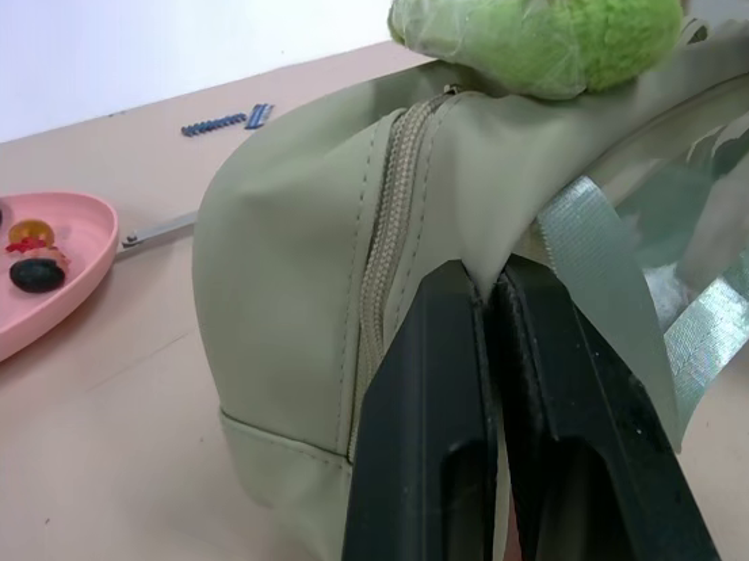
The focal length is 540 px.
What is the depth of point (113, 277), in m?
0.330
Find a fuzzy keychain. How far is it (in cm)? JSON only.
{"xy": [555, 38], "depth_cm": 10.5}
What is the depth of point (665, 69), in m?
0.127
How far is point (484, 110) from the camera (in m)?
0.115
